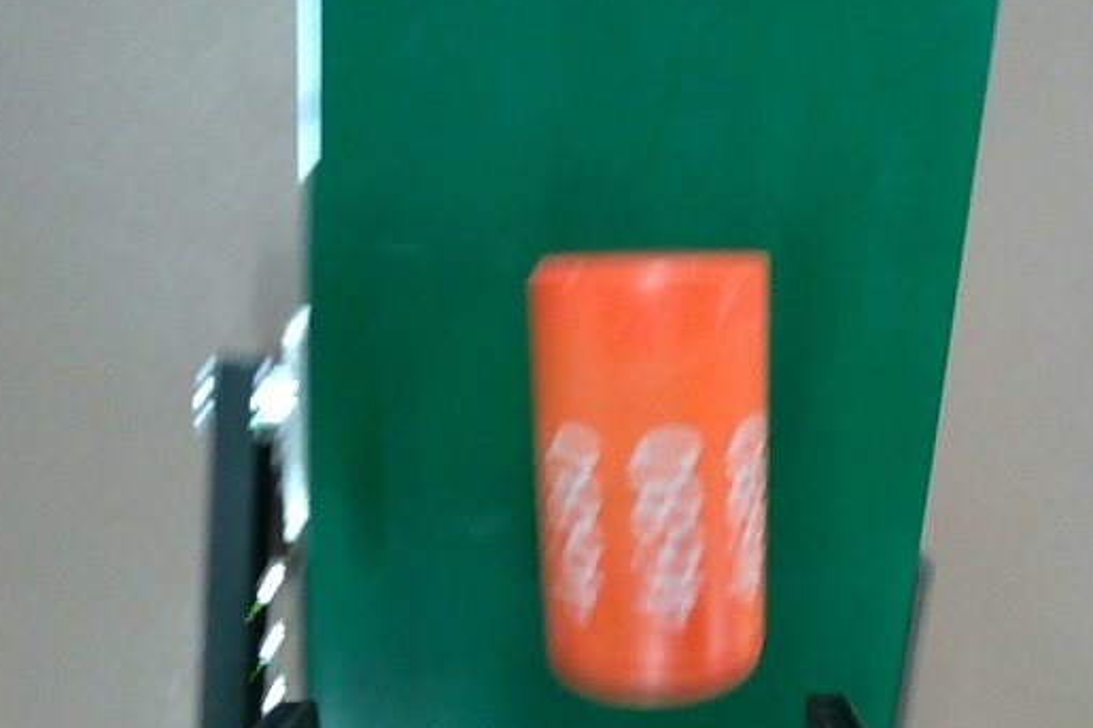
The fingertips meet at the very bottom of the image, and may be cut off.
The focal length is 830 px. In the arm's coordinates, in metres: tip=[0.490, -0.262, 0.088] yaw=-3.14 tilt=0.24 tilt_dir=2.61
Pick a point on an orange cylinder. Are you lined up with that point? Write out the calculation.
Orange cylinder: at (648, 338)
Where the gripper would land: (553, 661)
Offset right in the image ~ 0.017 m
Offset up in the image ~ 0.075 m
Image right, in the arm's axes = (cos(yaw), sin(yaw)) = (cos(-3.14), sin(-3.14)) = (-1.000, -0.002)
Image up, in the arm's axes = (-sin(yaw), cos(yaw)) = (0.002, -1.000)
Move = offset right * image right + offset up * image up = 0.017 * (-1.000, -0.002) + 0.075 * (0.002, -1.000) = (-0.017, -0.075) m
New position = tip + move = (0.490, -0.262) + (-0.017, -0.075) = (0.473, -0.337) m
Length of the move = sqrt((-0.017)**2 + (-0.075)**2) = 0.077 m
Lined up (within 0.02 m)? 0.077 >= 0.02, so no
